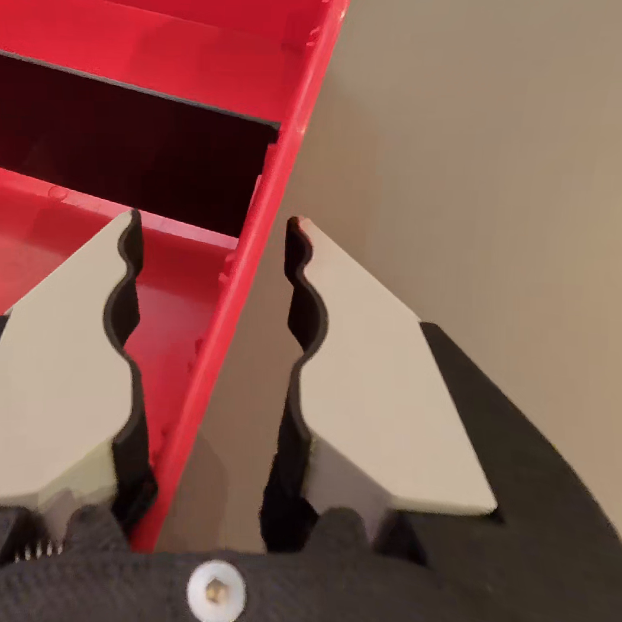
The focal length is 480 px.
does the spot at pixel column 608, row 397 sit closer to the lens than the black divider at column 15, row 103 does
nope
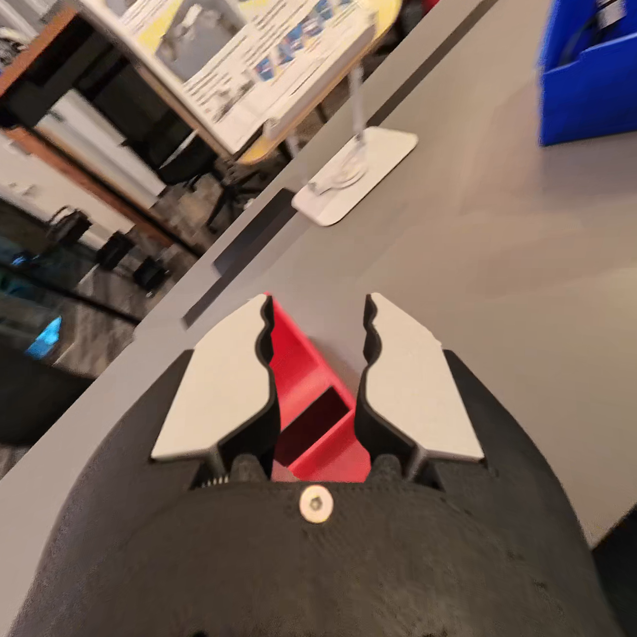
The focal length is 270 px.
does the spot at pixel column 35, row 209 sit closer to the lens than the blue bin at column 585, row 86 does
nope
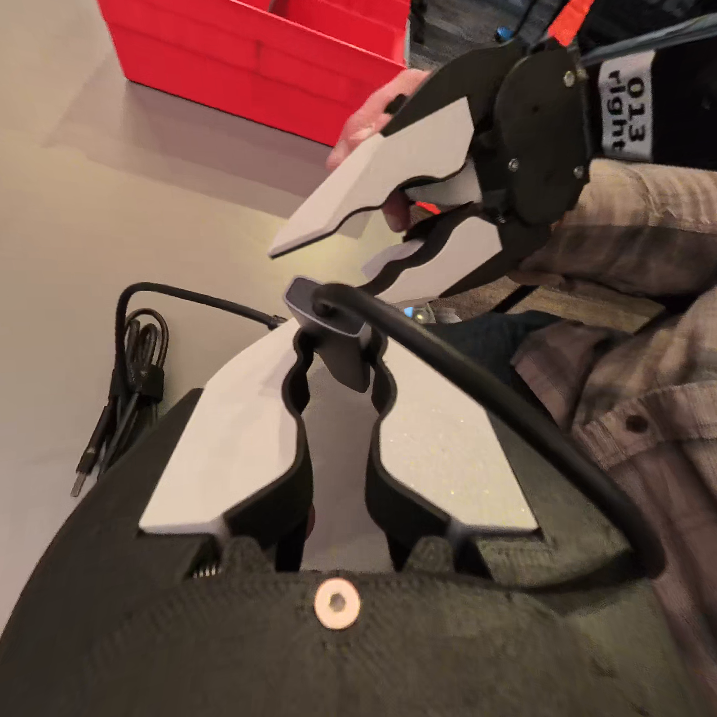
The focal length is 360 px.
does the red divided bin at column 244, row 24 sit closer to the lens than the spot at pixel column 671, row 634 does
nope
